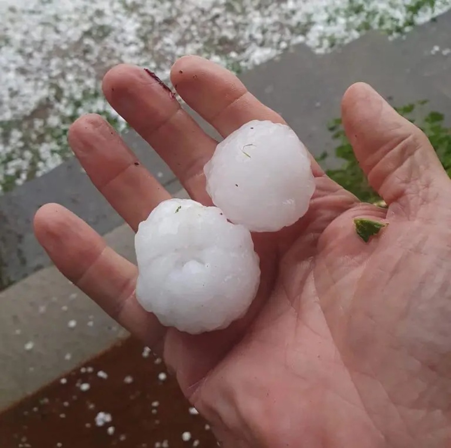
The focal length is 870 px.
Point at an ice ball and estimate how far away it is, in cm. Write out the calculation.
Position in the image: (194, 267)
Opposite edges: (158, 205), (228, 324)
Size in pixels = sqrt((228 - 158)^2 + (324 - 205)^2) = 138 px
Actual size ≈ 5.3 cm
Depth = focal length * actual size / size in pixels = 870 * 5.3 / 138 = 33.4 cm
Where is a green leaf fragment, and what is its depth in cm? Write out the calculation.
Position in the image: (367, 228)
Opposite edges: (355, 228), (386, 225)
Size in pixels = sqrt((386 - 355)^2 + (228 - 225)^2) = 31 px
Actual size ≈ 1.2 cm
Depth = focal length * actual size / size in pixels = 870 * 1.2 / 31 = 33.7 cm
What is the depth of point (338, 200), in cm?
35.5
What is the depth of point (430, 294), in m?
0.31
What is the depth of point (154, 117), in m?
0.38
